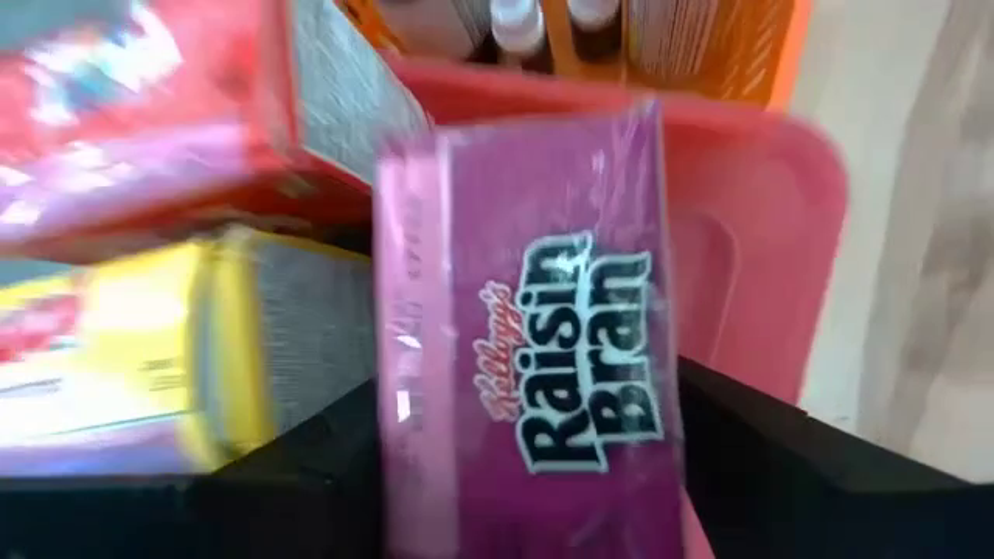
Give the lateral move that would center the gripper on the purple box @ (x=535, y=311).
Left: 0.006 meters.
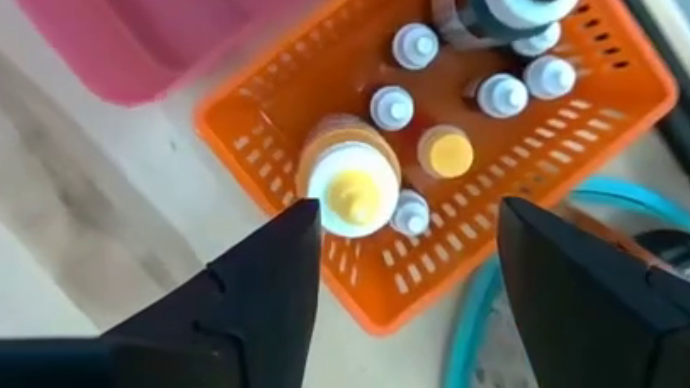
Give the lateral move that would center the gripper on the orange basket @ (x=602, y=111).
(A) right: 0.088 meters
(B) left: 0.088 meters
A
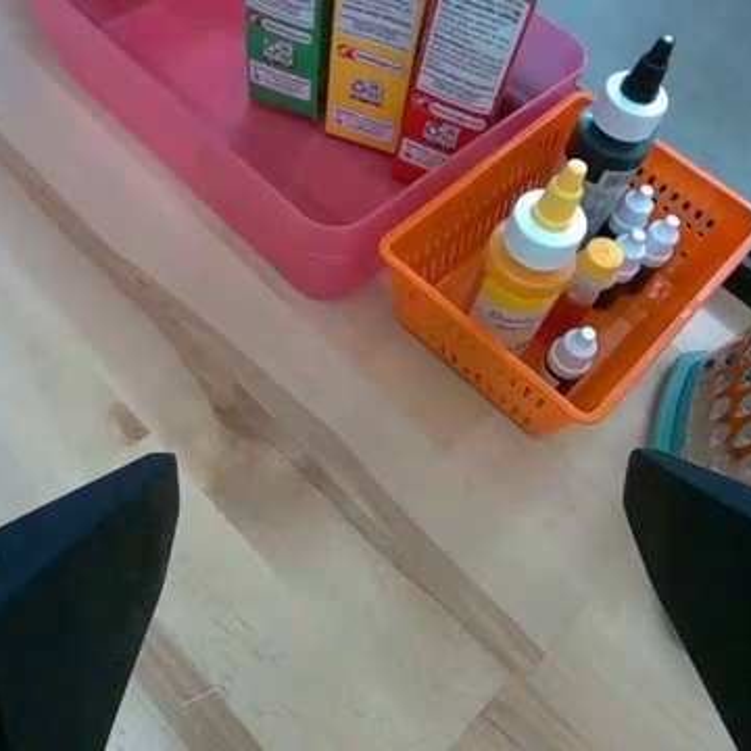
Give the lateral move that would center the gripper on the orange bin @ (x=516, y=397).
(A) left: 0.057 meters
(B) right: 0.057 meters
B
